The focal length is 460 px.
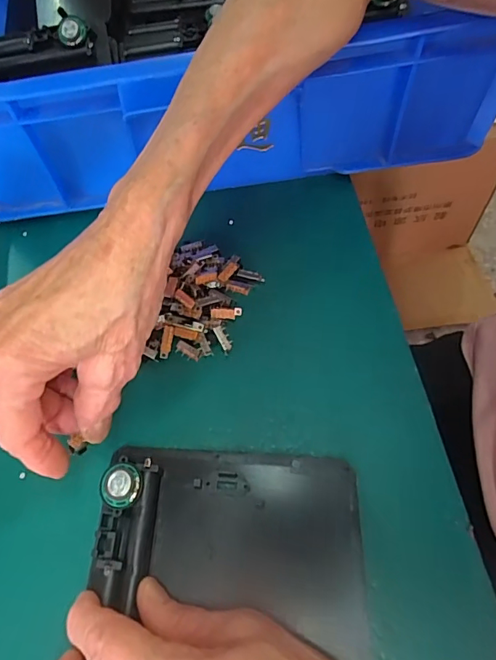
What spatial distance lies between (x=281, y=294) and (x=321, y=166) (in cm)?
11.2

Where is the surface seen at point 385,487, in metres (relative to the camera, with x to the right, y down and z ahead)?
(0.069, 0.078, 0.260)

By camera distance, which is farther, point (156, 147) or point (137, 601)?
point (137, 601)

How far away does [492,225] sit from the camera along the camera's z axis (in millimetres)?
1283

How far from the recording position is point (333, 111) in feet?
0.975

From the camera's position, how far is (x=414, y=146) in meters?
0.339

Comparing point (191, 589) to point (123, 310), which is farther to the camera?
point (191, 589)

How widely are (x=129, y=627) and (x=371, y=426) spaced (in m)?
0.151

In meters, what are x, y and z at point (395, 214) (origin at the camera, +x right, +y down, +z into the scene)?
(0.335, -0.270, 1.074)

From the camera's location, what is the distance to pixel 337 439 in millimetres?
272

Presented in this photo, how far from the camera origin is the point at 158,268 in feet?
0.626

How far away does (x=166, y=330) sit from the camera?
29.7 cm

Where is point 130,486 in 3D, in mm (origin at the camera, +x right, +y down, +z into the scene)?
(-61, 78, 245)

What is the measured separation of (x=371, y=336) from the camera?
0.978 feet

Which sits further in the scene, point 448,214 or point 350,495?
point 448,214

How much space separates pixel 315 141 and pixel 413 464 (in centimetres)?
21.6

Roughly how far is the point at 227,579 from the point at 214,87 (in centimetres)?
23.3

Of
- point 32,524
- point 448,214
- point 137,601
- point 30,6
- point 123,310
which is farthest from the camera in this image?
point 448,214

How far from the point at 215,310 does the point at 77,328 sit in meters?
0.130

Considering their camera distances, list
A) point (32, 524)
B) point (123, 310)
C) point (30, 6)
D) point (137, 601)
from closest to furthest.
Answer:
1. point (123, 310)
2. point (137, 601)
3. point (32, 524)
4. point (30, 6)

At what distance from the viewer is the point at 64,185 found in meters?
0.326

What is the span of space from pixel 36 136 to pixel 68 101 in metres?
0.039

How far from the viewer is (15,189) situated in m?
0.329
